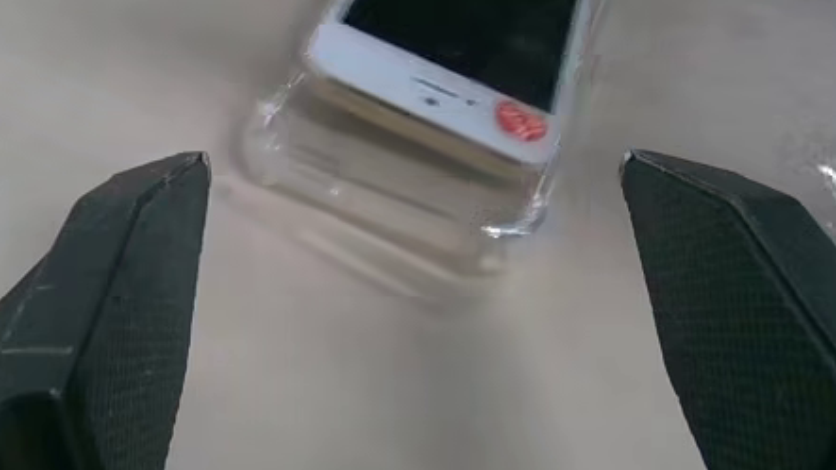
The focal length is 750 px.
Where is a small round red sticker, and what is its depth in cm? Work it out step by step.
Location: (519, 121)
Edge pixels: (497, 110), (545, 136)
Span in pixels = sqrt((545 - 497)**2 + (136 - 110)**2) = 55 px
True span ~ 1.1 cm
Distance from the camera = focal length * true span / span in pixels = 750 * 1.1 / 55 = 15.0 cm
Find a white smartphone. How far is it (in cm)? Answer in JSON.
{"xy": [455, 23], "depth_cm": 16.2}
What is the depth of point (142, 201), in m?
0.08
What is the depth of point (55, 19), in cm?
15.9
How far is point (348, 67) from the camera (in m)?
0.15
